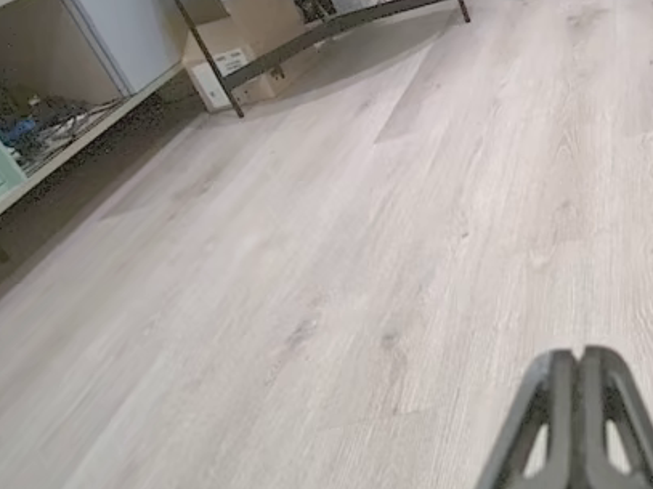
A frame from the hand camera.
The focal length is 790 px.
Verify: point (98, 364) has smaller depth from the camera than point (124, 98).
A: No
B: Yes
B

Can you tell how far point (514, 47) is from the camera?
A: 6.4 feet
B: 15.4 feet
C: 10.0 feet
A

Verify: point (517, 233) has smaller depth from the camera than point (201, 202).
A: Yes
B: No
A

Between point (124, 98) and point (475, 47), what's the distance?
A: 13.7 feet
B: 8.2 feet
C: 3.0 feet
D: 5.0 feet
C

